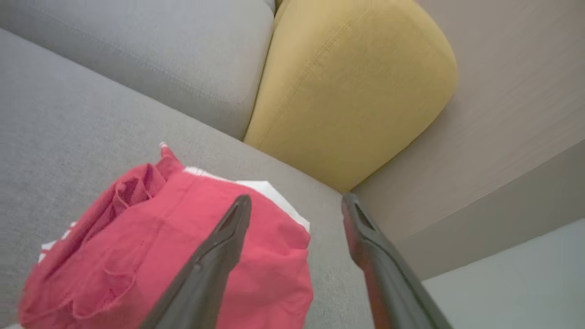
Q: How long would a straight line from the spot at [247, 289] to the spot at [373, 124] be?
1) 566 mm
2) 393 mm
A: 2
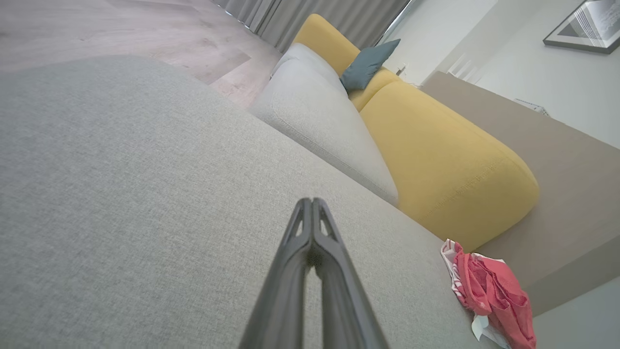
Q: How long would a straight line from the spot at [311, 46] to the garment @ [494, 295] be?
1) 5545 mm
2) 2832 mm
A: 2
